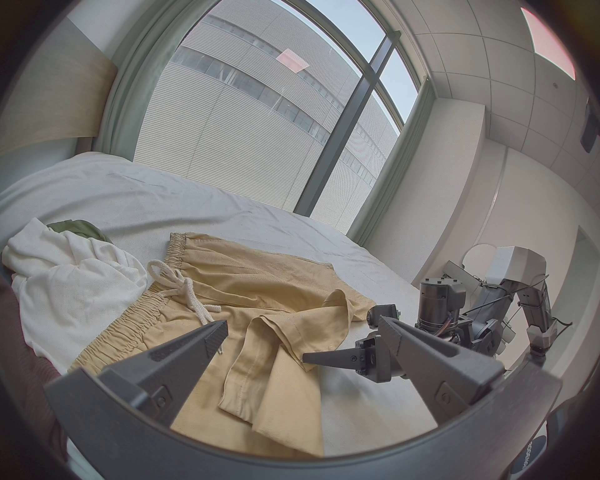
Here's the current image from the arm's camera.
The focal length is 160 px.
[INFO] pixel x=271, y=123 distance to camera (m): 1.02
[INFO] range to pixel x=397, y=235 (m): 1.89
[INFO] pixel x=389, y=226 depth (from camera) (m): 1.96
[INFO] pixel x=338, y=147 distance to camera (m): 1.27
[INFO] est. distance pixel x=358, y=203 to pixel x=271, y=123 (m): 1.34
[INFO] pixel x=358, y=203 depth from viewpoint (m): 1.90
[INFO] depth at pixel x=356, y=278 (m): 0.59
